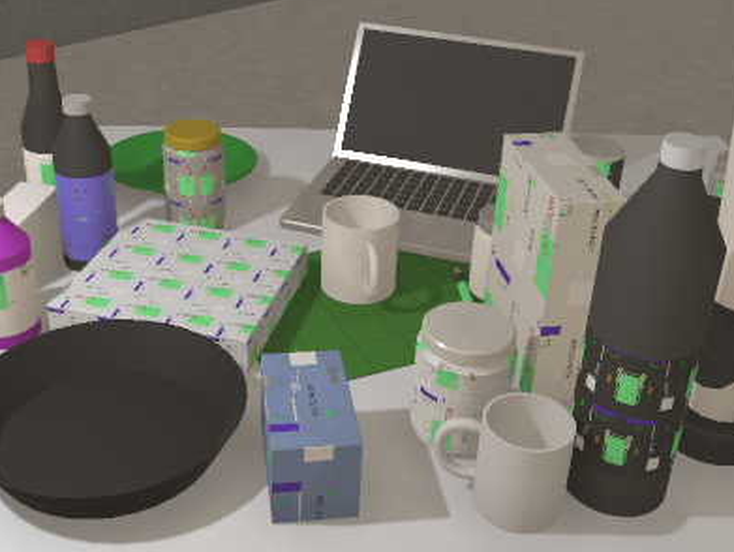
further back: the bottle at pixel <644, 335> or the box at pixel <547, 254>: The box.
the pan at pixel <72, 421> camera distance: 88 centimeters.
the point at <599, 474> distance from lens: 81 centimeters.
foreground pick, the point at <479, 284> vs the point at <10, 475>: The point at <10, 475>.
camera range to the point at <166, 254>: 107 centimeters.
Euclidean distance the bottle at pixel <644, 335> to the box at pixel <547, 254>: 16 centimeters.
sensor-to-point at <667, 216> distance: 70 centimeters.
